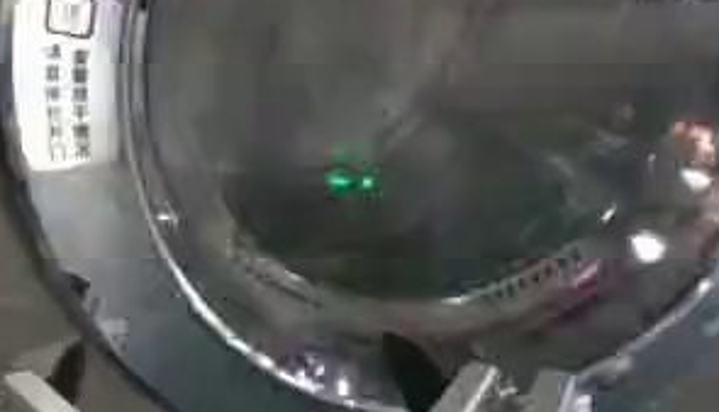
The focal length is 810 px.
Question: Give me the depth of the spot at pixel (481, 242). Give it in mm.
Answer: That's 572 mm.

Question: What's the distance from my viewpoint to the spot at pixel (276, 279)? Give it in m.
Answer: Approximately 0.508 m.

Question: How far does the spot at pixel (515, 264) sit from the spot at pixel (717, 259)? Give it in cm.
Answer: It's about 12.1 cm.

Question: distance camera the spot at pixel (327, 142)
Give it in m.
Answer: Its depth is about 0.519 m.

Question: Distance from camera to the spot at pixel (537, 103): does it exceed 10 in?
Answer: yes

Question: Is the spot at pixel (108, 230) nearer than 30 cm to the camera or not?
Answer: no

